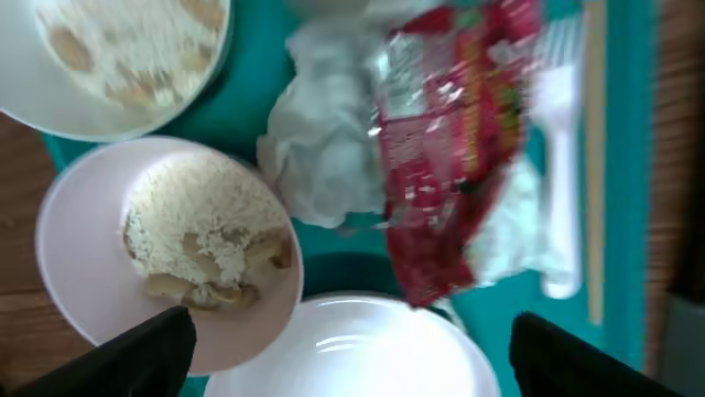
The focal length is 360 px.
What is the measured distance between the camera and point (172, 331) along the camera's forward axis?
0.279 feet

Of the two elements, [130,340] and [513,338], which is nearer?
[130,340]

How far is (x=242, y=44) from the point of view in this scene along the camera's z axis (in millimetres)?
183

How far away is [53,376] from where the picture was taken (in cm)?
5.9

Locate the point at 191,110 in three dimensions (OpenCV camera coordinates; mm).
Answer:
(-87, -48, 190)

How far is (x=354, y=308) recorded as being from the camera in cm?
21.3

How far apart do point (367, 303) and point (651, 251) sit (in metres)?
0.183

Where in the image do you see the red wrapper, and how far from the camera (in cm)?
[457, 143], 16.5 cm

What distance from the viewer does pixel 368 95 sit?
6.42 inches

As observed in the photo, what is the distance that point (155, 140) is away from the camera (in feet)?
0.482

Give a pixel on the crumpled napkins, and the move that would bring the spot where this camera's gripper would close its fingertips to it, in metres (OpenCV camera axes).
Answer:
[325,149], offset (-0.013, -0.059, 0.086)

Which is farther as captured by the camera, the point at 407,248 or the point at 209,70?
the point at 407,248

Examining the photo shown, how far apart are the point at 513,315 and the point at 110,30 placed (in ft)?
0.903

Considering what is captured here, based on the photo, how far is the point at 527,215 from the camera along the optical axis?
0.180m

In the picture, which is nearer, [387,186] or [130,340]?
[130,340]

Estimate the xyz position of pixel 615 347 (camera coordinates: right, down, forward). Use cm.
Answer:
(17.3, 9.8, 23.4)

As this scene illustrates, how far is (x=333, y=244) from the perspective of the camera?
21.4 centimetres

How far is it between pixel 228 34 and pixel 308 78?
0.038 meters

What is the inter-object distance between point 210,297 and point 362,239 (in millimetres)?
94
